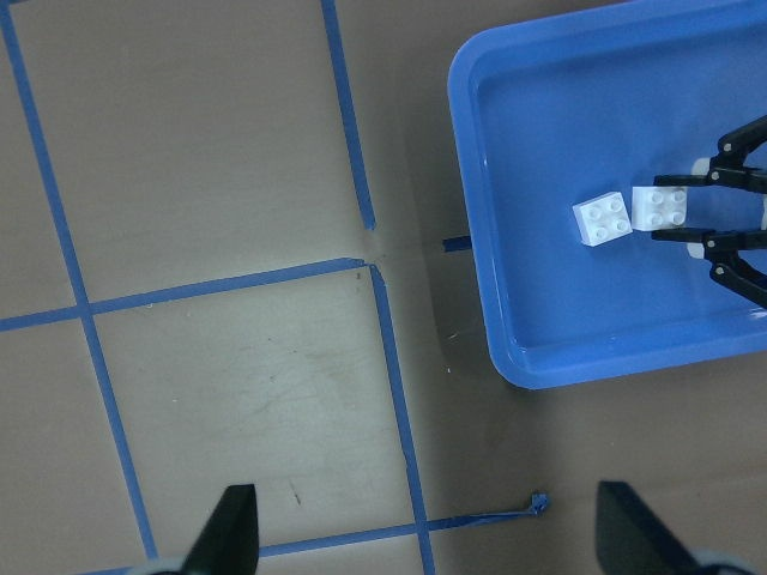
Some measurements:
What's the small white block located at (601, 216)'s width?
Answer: 4 centimeters
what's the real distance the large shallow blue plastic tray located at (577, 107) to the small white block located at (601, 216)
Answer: 8 centimeters
